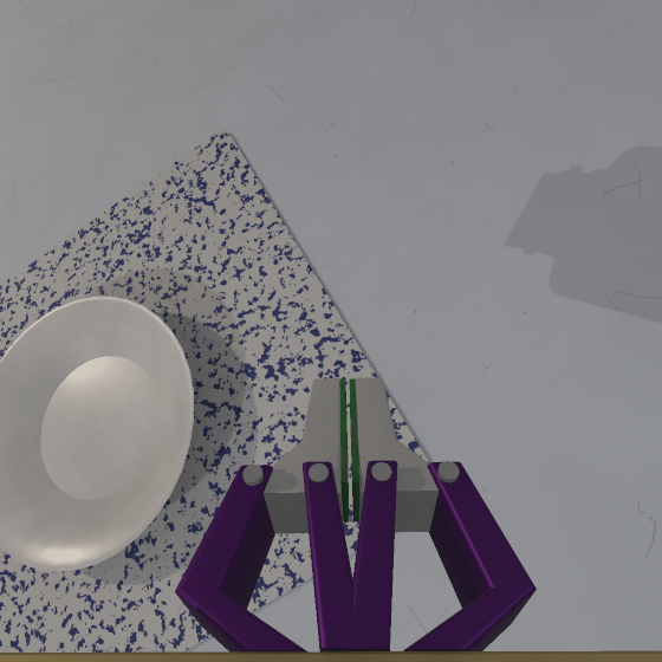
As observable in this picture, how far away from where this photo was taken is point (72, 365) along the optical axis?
270 millimetres

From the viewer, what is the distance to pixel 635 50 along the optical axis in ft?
0.769

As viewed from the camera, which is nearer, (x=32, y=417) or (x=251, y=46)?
(x=32, y=417)

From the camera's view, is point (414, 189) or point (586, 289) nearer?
point (586, 289)

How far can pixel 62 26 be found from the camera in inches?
14.75

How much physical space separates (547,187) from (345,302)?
4.64 inches

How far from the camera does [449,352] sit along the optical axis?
219 millimetres

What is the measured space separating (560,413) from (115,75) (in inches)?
14.92

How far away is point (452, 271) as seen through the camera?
229 mm

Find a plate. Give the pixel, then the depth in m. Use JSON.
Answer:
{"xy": [90, 432], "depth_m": 0.255}

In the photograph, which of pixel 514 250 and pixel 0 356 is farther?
pixel 0 356

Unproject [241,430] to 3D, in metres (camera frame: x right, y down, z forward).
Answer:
(-0.047, 0.052, 0.235)

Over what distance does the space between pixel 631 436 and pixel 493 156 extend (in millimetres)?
152

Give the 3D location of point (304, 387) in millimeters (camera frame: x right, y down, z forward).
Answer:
(-14, 29, 233)

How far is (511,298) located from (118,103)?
30.9 cm

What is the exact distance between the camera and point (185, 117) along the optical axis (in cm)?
30.9

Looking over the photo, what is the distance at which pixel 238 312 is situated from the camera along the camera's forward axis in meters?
0.255

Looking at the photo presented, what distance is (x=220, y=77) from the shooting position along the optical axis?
12.20 inches
